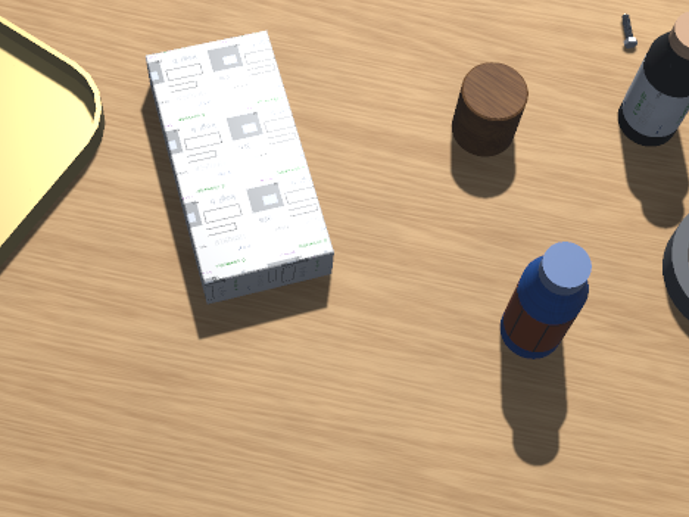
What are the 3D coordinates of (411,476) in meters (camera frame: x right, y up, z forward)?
(0.044, -0.142, 0.829)

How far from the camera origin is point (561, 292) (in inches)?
30.17

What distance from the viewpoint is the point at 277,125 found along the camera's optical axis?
878 mm

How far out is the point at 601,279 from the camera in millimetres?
889

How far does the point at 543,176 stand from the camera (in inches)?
36.14

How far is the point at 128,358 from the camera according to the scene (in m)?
0.849

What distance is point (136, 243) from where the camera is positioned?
0.881 meters

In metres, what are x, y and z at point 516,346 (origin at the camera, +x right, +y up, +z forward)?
(0.115, -0.059, 0.854)

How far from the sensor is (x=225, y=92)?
0.886 metres

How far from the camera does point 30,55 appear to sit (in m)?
0.931

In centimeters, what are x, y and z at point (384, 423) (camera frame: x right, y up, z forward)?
(2.7, -10.9, 84.1)

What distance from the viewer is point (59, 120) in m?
0.912
